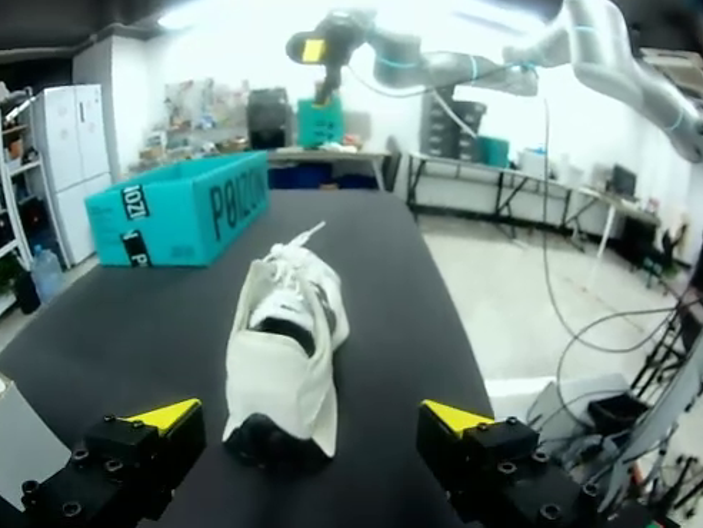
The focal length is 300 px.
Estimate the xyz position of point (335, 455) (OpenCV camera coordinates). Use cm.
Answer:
(-0.9, 15.2, 20.6)

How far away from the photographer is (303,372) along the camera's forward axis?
6.54 inches

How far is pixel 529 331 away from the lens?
1.61 m

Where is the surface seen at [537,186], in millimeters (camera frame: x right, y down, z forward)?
(2286, -973, 3091)

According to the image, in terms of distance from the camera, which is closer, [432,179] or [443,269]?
[443,269]

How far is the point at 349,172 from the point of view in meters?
3.02

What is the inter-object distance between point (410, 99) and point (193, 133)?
2423 millimetres

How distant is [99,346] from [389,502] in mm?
381

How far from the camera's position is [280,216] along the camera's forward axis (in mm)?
740

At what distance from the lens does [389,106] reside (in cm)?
279.0

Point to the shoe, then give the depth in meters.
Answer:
[283,357], 0.156 meters

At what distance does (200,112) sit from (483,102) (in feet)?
10.04

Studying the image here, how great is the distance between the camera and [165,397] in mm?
234

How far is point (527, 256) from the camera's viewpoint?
2593 mm

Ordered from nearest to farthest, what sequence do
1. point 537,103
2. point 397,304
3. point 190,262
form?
point 397,304
point 190,262
point 537,103

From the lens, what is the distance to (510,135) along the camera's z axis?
2679 mm

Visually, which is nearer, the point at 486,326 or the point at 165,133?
the point at 486,326

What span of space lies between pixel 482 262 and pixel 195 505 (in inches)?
101.01
